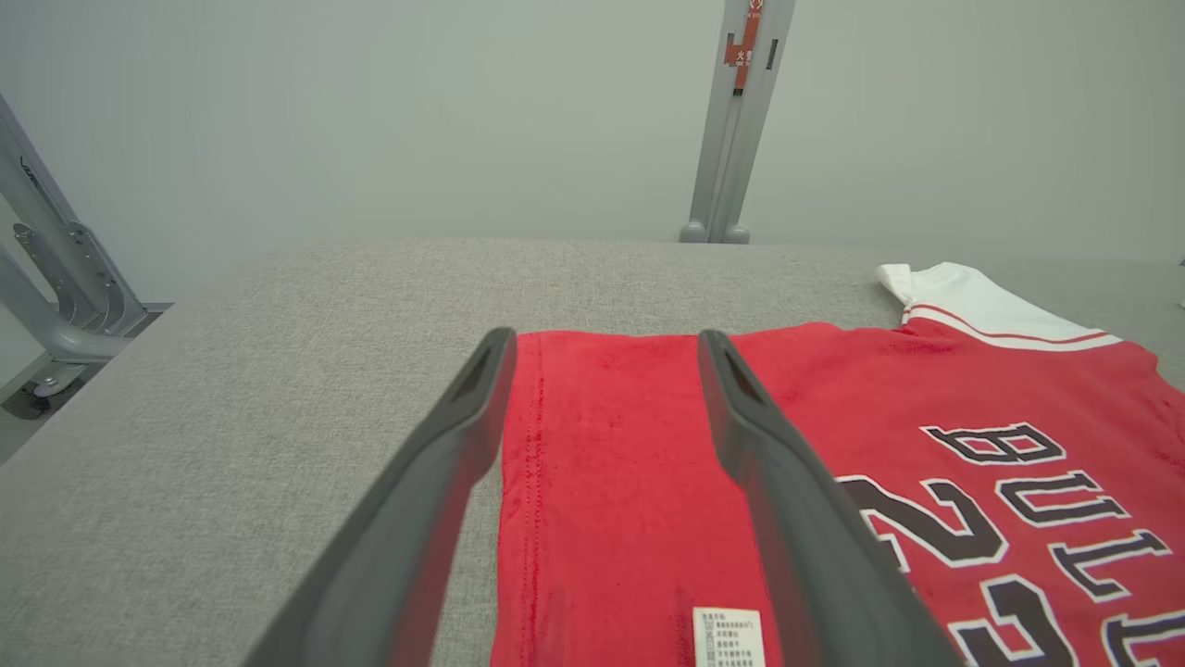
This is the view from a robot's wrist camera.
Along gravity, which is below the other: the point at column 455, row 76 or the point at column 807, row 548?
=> The point at column 455, row 76 is lower.
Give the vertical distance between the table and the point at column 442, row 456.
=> It's 131 mm up.
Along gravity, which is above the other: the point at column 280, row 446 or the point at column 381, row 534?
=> It's the point at column 381, row 534.
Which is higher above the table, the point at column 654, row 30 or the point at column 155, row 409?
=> It's the point at column 654, row 30.
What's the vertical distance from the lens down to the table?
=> The camera is at 192 mm.
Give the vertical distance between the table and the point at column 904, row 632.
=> It's 133 mm up.
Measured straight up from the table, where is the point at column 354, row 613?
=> It's 133 mm up.
